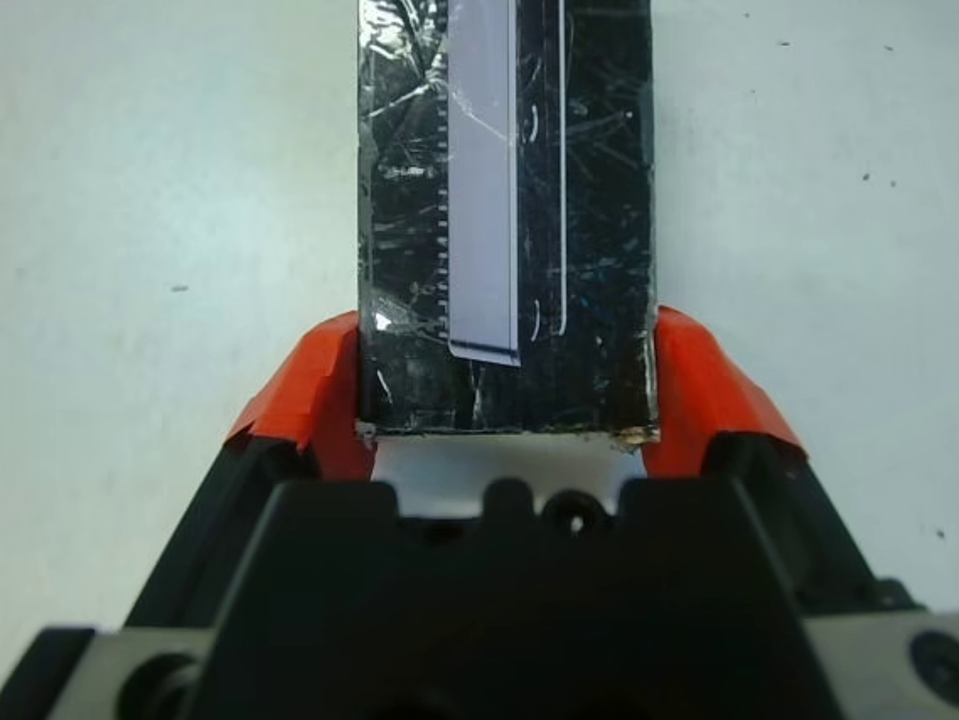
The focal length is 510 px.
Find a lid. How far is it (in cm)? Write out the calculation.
Pixel: (508, 166)
Endpoints: (359, 194), (650, 192)
Apparent size = √((650 - 359)² + (194 - 192)²) = 291 px
True size ≈ 6.1 cm
Depth = focal length × true size / apparent size = 510 × 6.1 / 291 = 10.7 cm
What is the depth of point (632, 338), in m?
0.105
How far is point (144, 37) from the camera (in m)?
0.162
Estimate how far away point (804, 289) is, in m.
0.154
